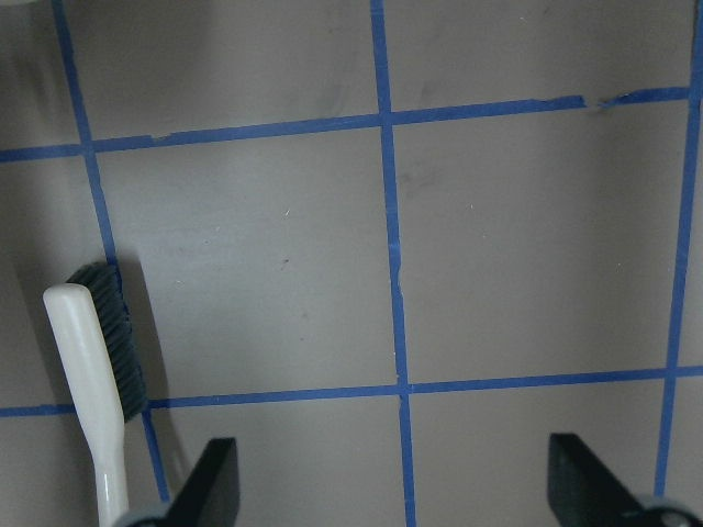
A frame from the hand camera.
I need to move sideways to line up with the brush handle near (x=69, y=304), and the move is 23.3 cm to the left.
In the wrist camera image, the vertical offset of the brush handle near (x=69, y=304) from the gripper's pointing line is 0.3 cm up.
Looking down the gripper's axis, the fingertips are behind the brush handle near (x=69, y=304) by 23.2 cm.
